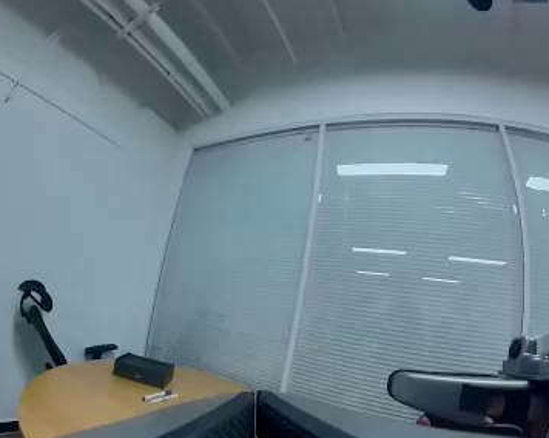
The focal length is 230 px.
(1) Can you tell how far the table at (79, 392) is from the camera?
Solution: The table at (79, 392) appears at a camera distance of 0.54 m.
(2) I'm wondering how far the point at (316, 318) is from the table at (79, 392).
Solution: The table at (79, 392) and the point at (316, 318) sit about 1.17 m from each other.
(3) From the camera, how far is the point at (264, 171)?
Solution: The distance from the camera to the point at (264, 171) is 1.75 m.
(4) Say the depth of the point at (273, 131).
Solution: The point at (273, 131) appears at a camera distance of 1.86 m.
(5) The point at (316, 318) or the point at (392, 101), farther from camera?
Solution: Out of the point at (316, 318) and the point at (392, 101), the one further from the camera is the point at (392, 101).
(6) Find the depth of the point at (198, 390).
Solution: Judging by eye, the point at (198, 390) is 0.87 m from the camera.
